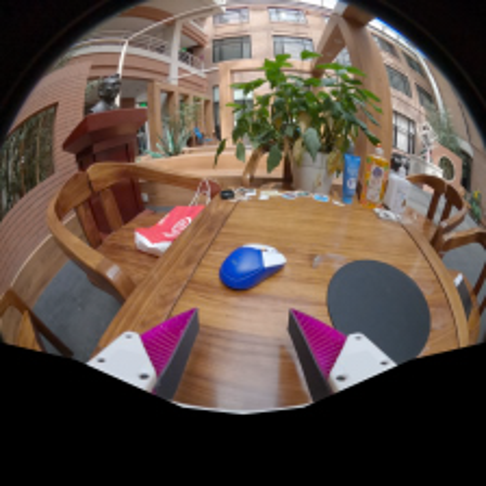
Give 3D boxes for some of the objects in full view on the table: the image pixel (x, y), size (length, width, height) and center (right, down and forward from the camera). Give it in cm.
- blue computer mouse: [248, 265]; [9.5, 5.0, 4.0]; [1.4, 3.6, 27.6] cm

